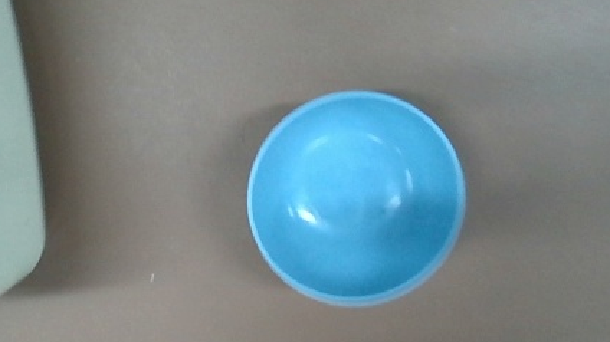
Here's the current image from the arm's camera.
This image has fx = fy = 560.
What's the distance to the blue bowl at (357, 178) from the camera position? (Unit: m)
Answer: roughly 0.380 m
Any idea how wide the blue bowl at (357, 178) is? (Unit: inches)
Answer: roughly 5.4 in
